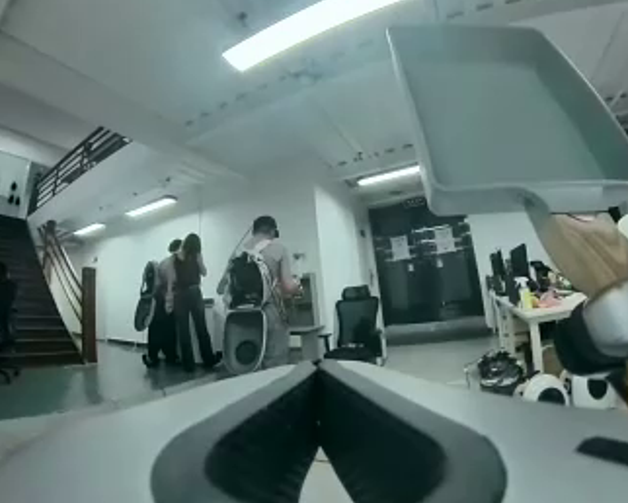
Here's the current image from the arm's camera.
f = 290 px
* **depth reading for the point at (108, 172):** 347 cm
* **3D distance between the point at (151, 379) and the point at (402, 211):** 439 cm
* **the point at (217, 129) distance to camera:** 254 cm
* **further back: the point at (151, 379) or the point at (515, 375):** The point at (151, 379)
